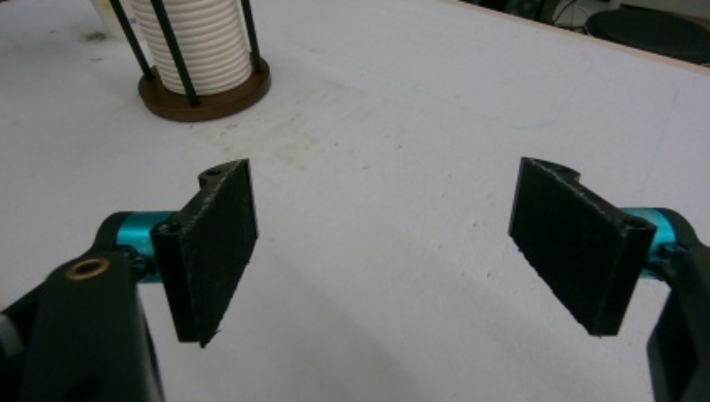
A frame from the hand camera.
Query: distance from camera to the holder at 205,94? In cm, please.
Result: 28.2 centimetres
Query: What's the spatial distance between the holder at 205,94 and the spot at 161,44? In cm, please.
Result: 4.4 centimetres
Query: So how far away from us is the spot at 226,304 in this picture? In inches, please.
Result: 3.5 inches
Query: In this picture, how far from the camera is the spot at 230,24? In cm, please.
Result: 26.5 centimetres
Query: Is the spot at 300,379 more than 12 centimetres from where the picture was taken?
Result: yes
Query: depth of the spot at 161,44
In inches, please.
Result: 10.1 inches
